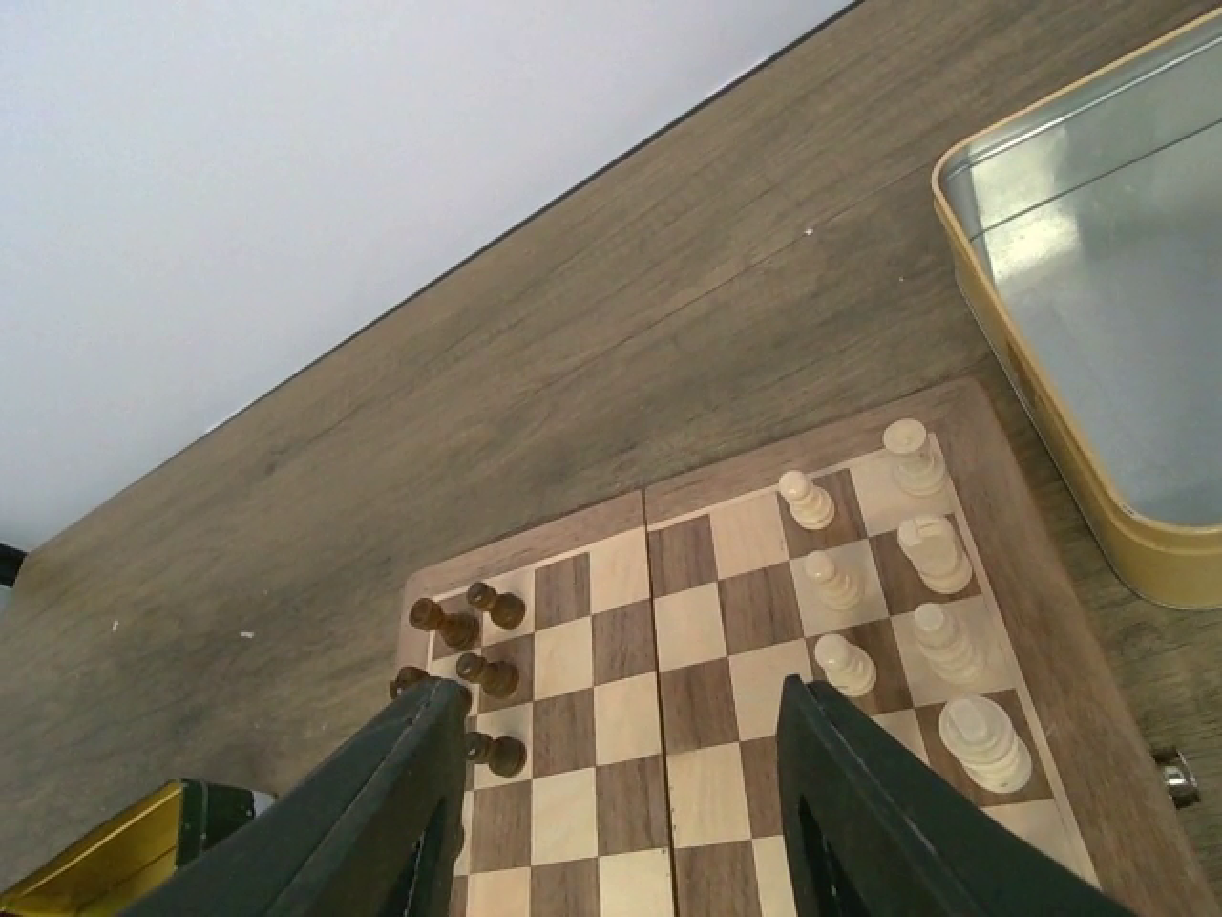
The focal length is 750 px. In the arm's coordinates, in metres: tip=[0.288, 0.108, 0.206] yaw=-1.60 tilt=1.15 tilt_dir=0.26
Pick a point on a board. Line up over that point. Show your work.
Board: at (688, 619)
Spot straight below the gripper: (948, 884)
Offset right in the image ≈ -0.070 m
Offset up in the image ≈ 0.092 m
Image right, in the arm's axes = (cos(yaw), sin(yaw)) = (cos(-1.60), sin(-1.60)) = (-0.029, -1.000)
Image up, in the arm's axes = (-sin(yaw), cos(yaw)) = (1.000, -0.029)
Move = offset right · image right + offset up · image up = -0.070 · (-0.029, -1.000) + 0.092 · (1.000, -0.029) = (0.094, 0.067) m
New position = tip + move = (0.288, 0.108) + (0.094, 0.067) = (0.382, 0.175) m
Length of the move = √(0.094² + 0.067²) = 0.115 m
Lined up to begin with (within 0.02 m)? 0.115 ≥ 0.02, so no
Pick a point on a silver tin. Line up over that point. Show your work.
Silver tin: at (1127, 325)
Spot straight below the gripper: (948, 884)
Offset right in the image ≈ 0.111 m
Offset up in the image ≈ 0.180 m
Image right, in the arm's axes = (cos(yaw), sin(yaw)) = (cos(-1.60), sin(-1.60)) = (-0.029, -1.000)
Image up, in the arm's axes = (-sin(yaw), cos(yaw)) = (1.000, -0.029)
Move = offset right · image right + offset up · image up = 0.111 · (-0.029, -1.000) + 0.180 · (1.000, -0.029) = (0.177, -0.116) m
New position = tip + move = (0.288, 0.108) + (0.177, -0.116) = (0.465, -0.008) m
Length of the move = √(0.177² + (-0.116)²) = 0.212 m
Lined up to begin with (within 0.02 m)? 0.212 ≥ 0.02, so no
